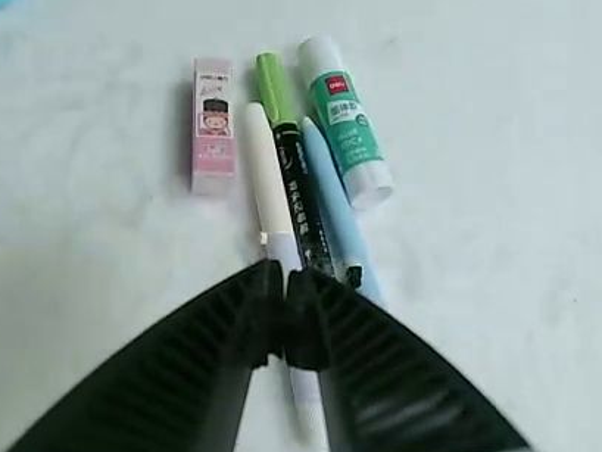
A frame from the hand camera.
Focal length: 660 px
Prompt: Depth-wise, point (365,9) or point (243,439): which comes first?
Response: point (243,439)

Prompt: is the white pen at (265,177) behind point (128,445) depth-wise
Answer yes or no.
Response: yes

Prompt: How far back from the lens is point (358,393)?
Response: 0.097 metres

